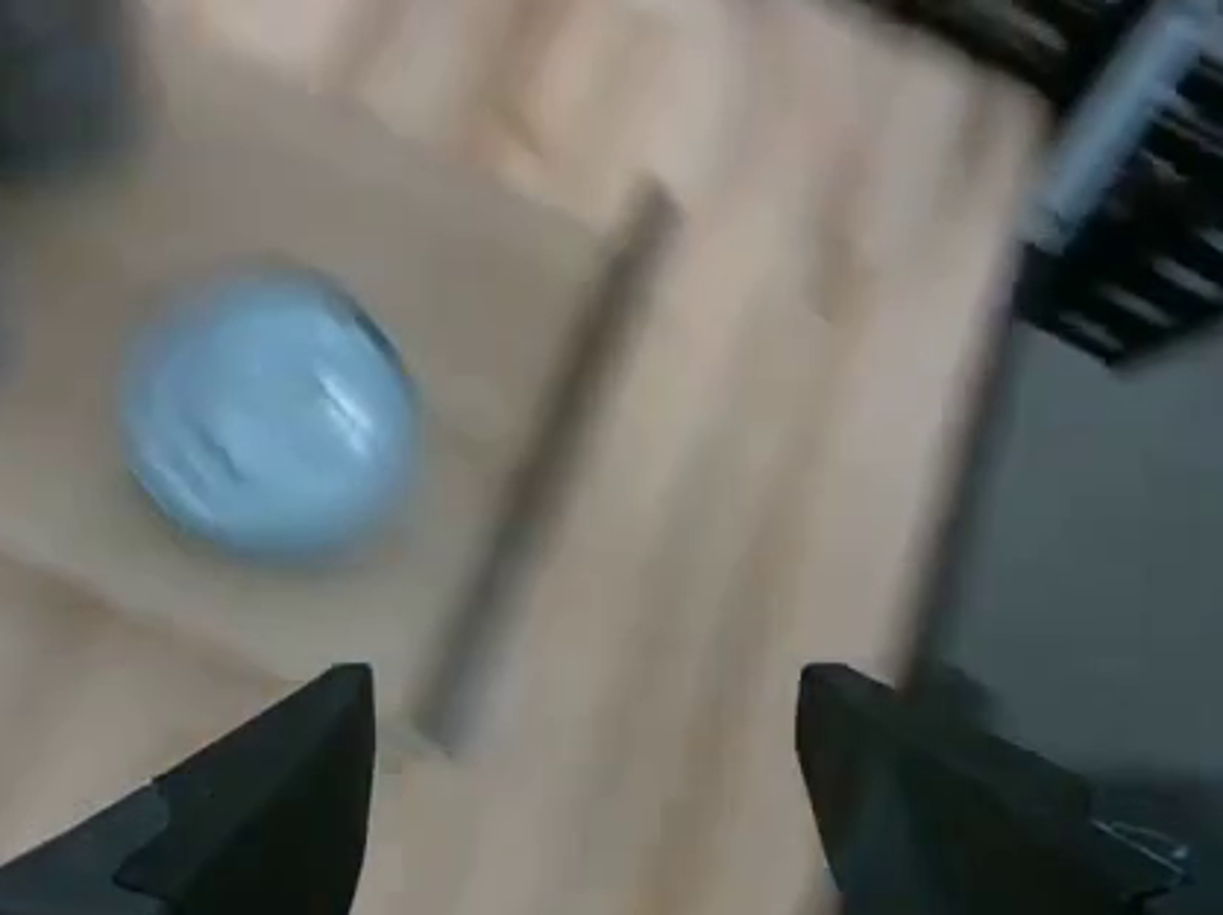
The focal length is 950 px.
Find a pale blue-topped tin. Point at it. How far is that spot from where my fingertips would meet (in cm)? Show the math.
Where the fingertips would meet: at (591, 702), depth ≈ 11.0 cm
Pale blue-topped tin: at (271, 412), depth ≈ 27.2 cm
Forward = object depth - fingertip depth = 27.2 - 11.0 = 16.2 cm
Right of the fingertips ≈ -7.6 cm
Down from the fingertips ≈ -5.5 cm
Straight-line distance = √(forward² + right² + down²) = √(16.2² + (-7.6)² + (-5.5)²) = 18.7 cm
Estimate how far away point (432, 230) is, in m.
0.331
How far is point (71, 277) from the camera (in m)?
0.300
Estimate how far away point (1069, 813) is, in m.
0.068
